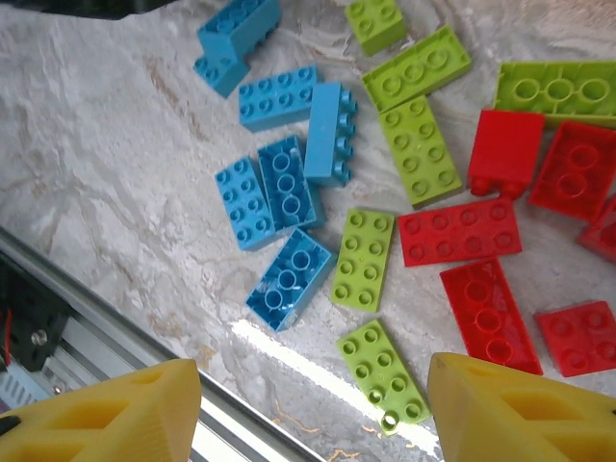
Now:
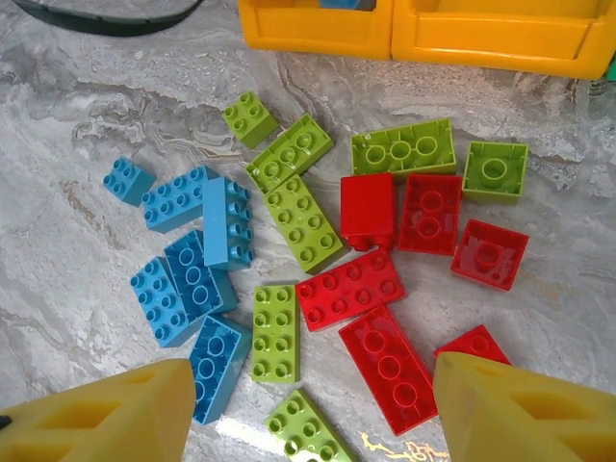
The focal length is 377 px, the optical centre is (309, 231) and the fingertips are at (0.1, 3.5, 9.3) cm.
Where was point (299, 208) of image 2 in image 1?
[420, 135]
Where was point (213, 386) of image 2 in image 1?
[290, 298]
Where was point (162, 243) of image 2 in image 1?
[250, 142]
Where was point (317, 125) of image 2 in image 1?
[456, 42]
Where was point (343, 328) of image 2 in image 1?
[444, 272]
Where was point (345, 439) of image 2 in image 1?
[414, 376]
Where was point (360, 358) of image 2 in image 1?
[458, 305]
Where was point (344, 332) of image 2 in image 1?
[445, 276]
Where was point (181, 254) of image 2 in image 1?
[275, 159]
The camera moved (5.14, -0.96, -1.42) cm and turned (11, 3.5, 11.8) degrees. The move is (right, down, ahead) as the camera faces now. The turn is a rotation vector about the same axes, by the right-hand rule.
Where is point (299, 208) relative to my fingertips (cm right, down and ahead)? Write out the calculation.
Same point in image 1: (420, 135)
Lens distortion: small
With the camera's turn undone = (420, 135) rotated by (-11, -3.5, -11.8) degrees = (379, 193)
Disparity in x = 379 - 299 = 80 px
Pixels from centre = 379 - 309 = 70 px
Depth = (focal length * move right - pixels from centre * move ahead) / disparity = (377 * 5.14 - 70 * (-1.42)) / 80 = (1937.78 - (-99.4)) / 80 = 2037.18 / 80 = 25.5 cm
Right of the camera = (x - centre x) * depth / focal length = (299 - 309) * 25.5 / 377 = -0.7 cm
Down from the camera = (y - centre y) * depth / focal length = (208 - 231) * 25.5 / 377 = -1.6 cm
From the fingertips = (right, down, depth) - fingertips = (-0.7, -1.6, 25.5) - (0.1, 3.5, 9.3) = (-0.8, -5.1, 16.2) cm
If I closed now, would that point be between the fingertips? no
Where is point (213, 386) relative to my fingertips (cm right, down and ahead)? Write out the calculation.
Same point in image 1: (290, 298)
Lens distortion: small
With the camera's turn undone = (290, 298) rotated by (-11, -3.5, -11.8) degrees = (288, 381)
Disparity in x = 288 - 213 = 75 px
Pixels from centre = 288 - 309 = -21 px
Depth = (focal length * move right - pixels from centre * move ahead) / disparity = (377 * 5.14 - (-21) * (-1.42)) / 75 = (1937.78 - 29.82) / 75 = 1907.96 / 75 = 25.4 cm
Right of the camera ~ -6.6 cm
Down from the camera ~ 10.6 cm
From the fingertips = (right, down, depth) - fingertips = (-6.6, 10.6, 25.4) - (0.1, 3.5, 9.3) = (-6.7, 7.1, 16.1) cm
If I closed now, would that point be between the fingertips? no
